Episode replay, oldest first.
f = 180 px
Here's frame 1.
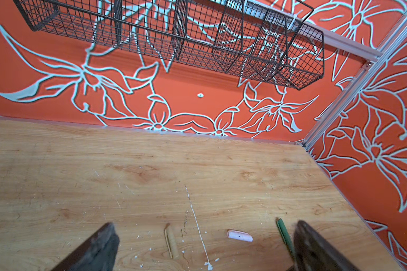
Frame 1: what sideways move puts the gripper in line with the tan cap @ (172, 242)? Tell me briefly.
About 5.8 cm to the left, I think.

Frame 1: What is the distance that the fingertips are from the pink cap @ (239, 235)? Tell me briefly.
Around 36.3 cm to the pink cap @ (239, 235).

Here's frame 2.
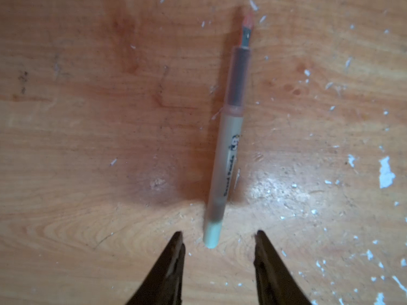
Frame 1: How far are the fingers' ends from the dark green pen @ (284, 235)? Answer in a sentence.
That's about 44.3 cm.

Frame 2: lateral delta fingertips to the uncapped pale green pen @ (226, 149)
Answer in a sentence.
My estimate is 0.6 cm to the right.

